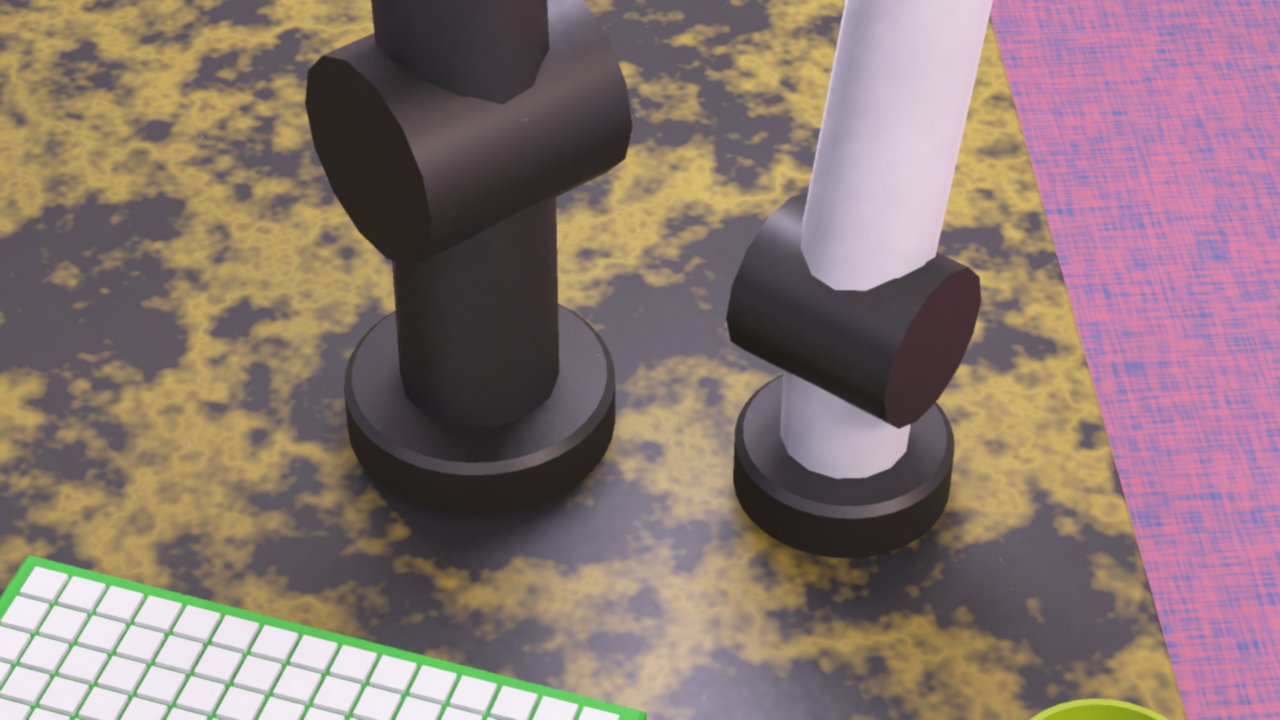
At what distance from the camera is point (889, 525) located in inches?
53.73

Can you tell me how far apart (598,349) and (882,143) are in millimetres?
232

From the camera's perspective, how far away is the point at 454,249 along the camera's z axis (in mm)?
1316

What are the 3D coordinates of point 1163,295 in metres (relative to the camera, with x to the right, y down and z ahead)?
(0.433, -0.053, 2.435)

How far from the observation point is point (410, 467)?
138.3 cm

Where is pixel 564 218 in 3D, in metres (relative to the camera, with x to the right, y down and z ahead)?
(-0.040, -0.075, 1.557)

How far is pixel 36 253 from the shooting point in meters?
1.535

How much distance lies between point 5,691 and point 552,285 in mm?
308

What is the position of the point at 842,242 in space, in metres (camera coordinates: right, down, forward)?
(0.089, -0.051, 1.287)

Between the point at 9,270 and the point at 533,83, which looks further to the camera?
the point at 9,270

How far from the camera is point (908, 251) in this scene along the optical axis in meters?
1.289

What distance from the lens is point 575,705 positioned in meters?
1.292

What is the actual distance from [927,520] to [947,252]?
20.7cm

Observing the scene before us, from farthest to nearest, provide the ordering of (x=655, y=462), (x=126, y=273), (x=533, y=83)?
(x=126, y=273) > (x=655, y=462) > (x=533, y=83)

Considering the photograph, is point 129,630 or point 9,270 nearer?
point 129,630

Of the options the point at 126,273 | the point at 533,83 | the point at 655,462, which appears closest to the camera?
the point at 533,83

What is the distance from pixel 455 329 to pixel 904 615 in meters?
0.245

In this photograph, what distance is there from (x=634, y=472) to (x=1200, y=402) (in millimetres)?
1026

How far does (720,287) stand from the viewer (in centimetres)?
151.8

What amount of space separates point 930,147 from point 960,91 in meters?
0.027

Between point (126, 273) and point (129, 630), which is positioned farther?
point (126, 273)

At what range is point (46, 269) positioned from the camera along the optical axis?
5.005ft

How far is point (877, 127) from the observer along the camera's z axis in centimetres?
125.4
